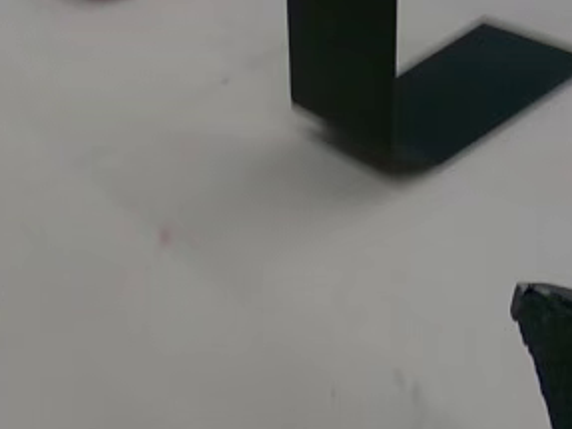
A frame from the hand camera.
| point (260, 316)/point (50, 186) farther from lens | Point (50, 186). |
| point (491, 74) distance from viewpoint | 13.8 inches. |
| range point (491, 74) to point (148, 136) | 6.0 inches. |
| depth reading for point (489, 84) | 13.5 inches. |
| point (30, 204) z distance from camera | 12.8 inches. |
| camera depth of point (463, 98) | 13.3 inches. |
| point (148, 136) depth estimate | 13.8 inches. |
